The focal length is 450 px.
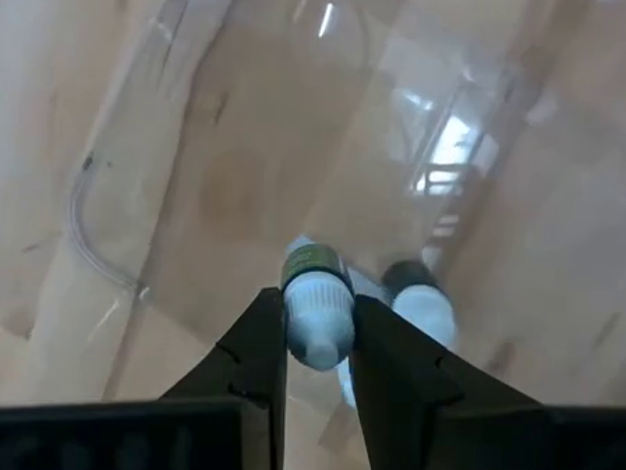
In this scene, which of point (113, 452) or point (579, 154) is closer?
point (113, 452)

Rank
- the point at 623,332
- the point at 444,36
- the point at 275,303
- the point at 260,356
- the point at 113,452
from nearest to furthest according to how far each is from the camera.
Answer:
the point at 113,452
the point at 260,356
the point at 275,303
the point at 444,36
the point at 623,332

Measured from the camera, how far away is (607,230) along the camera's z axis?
6.52 inches

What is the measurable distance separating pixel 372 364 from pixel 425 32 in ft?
0.38

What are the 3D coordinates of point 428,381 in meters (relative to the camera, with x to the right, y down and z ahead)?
(0.017, 0.021, 0.066)

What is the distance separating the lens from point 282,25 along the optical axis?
0.15 metres

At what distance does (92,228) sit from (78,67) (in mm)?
59

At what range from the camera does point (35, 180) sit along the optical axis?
6.54 inches

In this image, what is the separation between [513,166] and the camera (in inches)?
6.34

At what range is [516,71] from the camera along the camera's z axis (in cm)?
15.4

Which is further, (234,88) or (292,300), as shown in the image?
(234,88)

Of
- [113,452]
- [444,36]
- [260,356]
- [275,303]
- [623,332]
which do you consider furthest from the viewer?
[623,332]

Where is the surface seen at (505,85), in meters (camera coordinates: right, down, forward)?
(0.064, -0.050, 0.155)

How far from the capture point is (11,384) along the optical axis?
0.614ft

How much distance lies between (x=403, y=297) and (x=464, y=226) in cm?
4.4

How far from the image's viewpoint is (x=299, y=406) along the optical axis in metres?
0.19

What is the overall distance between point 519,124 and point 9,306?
20.9 cm

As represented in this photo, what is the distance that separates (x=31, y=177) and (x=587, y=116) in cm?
20.2

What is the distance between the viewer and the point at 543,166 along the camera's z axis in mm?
161

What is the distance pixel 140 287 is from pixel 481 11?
157mm

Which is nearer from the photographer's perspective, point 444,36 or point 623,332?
point 444,36

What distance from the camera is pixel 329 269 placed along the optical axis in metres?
0.10

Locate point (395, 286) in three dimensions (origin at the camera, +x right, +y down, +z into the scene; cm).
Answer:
(2.9, 1.9, 16.6)
